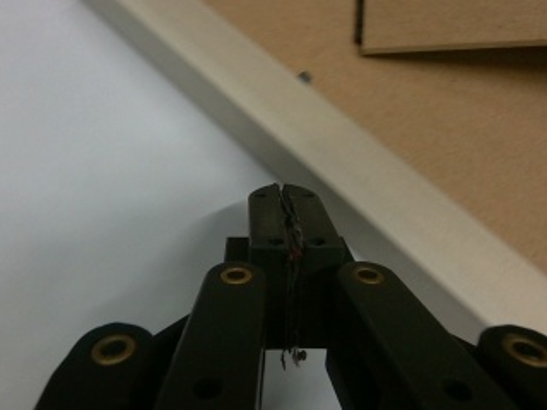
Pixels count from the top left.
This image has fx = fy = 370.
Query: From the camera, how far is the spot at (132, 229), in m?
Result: 0.116 m
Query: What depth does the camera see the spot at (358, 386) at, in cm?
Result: 6.8 cm
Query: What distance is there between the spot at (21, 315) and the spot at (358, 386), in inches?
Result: 3.6 in
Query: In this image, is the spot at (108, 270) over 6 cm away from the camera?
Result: yes
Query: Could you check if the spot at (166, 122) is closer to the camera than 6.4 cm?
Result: no
